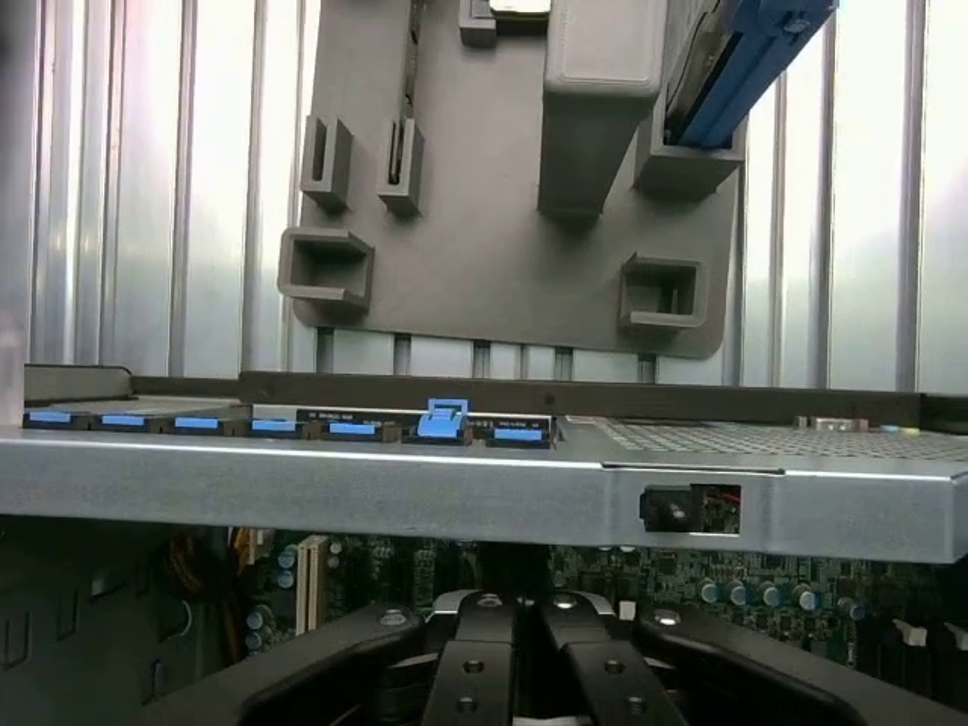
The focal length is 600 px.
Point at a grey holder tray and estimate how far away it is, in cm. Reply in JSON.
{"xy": [465, 260], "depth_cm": 29.3}
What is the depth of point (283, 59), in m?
0.31
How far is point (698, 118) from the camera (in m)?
0.23
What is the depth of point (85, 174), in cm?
31.2
